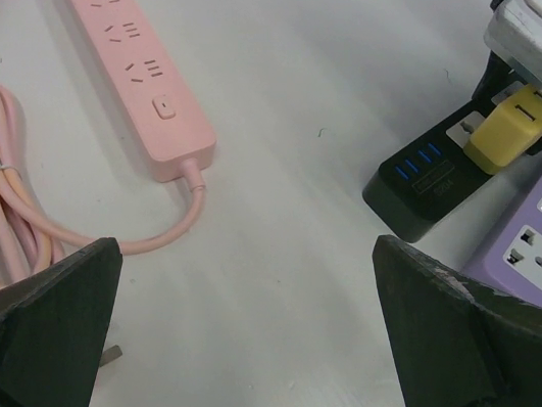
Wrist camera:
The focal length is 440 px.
- If I slice the image with a vertical cut through the gripper, which piece, left or right, would not contain the yellow plug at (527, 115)?
- Left.
- In top-left-origin pixel coordinates, would checking whether the y of the yellow plug exceeds the y of the purple power strip return true?
- No.
